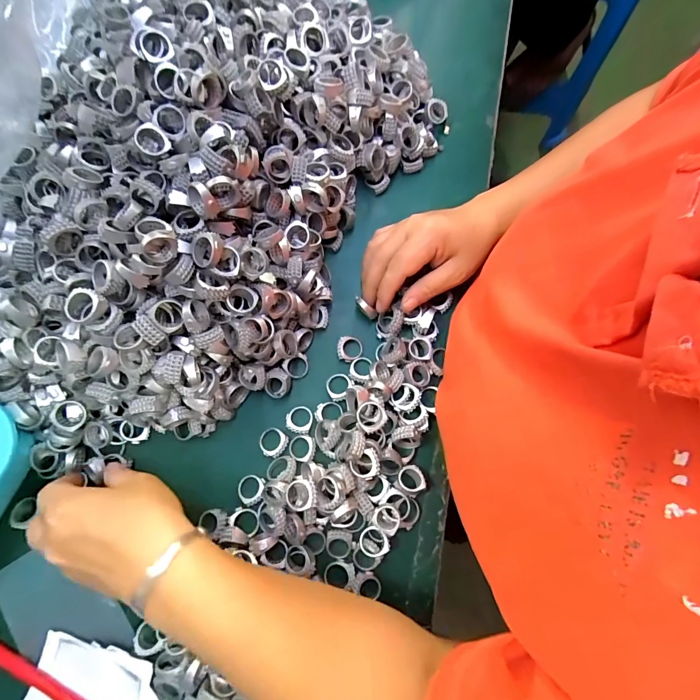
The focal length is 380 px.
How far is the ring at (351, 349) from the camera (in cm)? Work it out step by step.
Edges: (349, 336), (349, 363)
Physical size ~ 2.5 cm
Size in the image = 363 - 336 = 27 px
Depth = focal length * physical size / size in the image = 380 * 2.5 / 27 = 35.2 cm
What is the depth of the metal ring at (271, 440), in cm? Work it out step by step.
Edges: (274, 427), (274, 458)
Physical size ~ 2.7 cm
Size in the image = 458 - 427 = 31 px
Depth = focal length * physical size / size in the image = 380 * 2.7 / 31 = 33.1 cm
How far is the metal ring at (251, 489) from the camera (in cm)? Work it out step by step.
Edges: (251, 474), (251, 506)
Physical size ~ 2.7 cm
Size in the image = 506 - 474 = 32 px
Depth = focal length * physical size / size in the image = 380 * 2.7 / 32 = 32.1 cm
